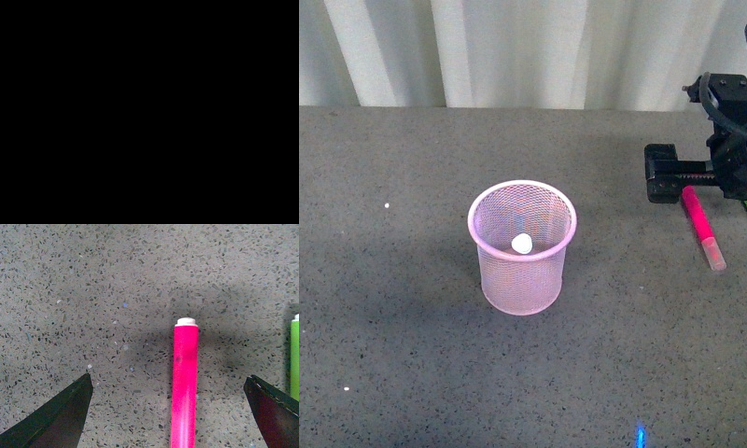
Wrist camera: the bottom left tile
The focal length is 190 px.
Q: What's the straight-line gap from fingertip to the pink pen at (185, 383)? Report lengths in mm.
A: The pink pen at (185, 383) is 25 millimetres away.
